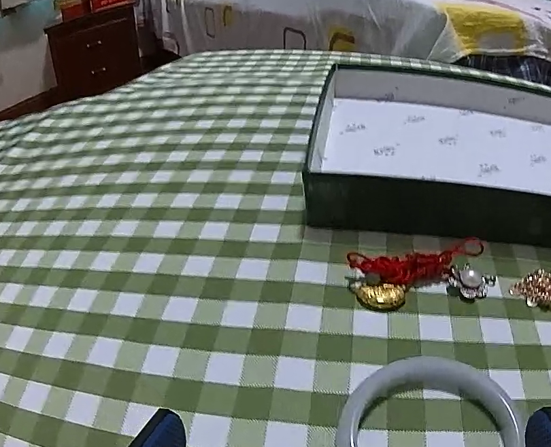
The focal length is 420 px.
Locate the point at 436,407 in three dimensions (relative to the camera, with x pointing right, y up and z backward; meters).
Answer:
(0.059, -0.068, -0.137)

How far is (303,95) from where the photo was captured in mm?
394

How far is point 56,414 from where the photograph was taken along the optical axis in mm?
147

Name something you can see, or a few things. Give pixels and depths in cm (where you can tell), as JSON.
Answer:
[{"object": "bed", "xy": [391, 9], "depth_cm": 63.2}, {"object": "red-cord gold charm", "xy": [391, 280]}, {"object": "green tray", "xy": [527, 212], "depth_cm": 19.3}]

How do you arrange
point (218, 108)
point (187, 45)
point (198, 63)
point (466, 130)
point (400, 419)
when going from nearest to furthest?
point (400, 419) < point (466, 130) < point (218, 108) < point (198, 63) < point (187, 45)

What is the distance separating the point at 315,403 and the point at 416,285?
7.8cm

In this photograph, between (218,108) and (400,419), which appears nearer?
(400,419)

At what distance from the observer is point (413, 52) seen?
2.008 ft

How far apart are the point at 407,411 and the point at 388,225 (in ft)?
0.349

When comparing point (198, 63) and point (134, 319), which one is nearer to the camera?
point (134, 319)

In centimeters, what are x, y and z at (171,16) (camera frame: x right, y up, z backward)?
(-49.5, 93.2, -168.3)

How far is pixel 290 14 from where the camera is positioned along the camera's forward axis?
88.9 cm

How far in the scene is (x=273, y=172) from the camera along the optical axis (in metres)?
0.280

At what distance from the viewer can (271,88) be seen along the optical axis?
418 millimetres

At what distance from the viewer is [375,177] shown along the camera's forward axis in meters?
0.200

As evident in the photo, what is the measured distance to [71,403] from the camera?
0.495 ft

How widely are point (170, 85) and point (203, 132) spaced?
158 mm

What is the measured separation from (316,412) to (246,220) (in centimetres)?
12.3
